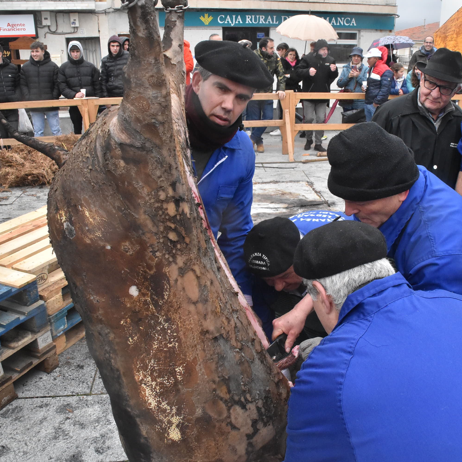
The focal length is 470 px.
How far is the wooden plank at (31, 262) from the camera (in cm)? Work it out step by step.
Endpoints: (12, 268), (53, 249)
True size ≈ 27.6 cm
Size in the image = sqrt((53 - 12)^2 + (268 - 249)^2) = 45 px
Depth = focal length * true size / size in the image = 470 * 27.6 / 45 = 288.3 cm
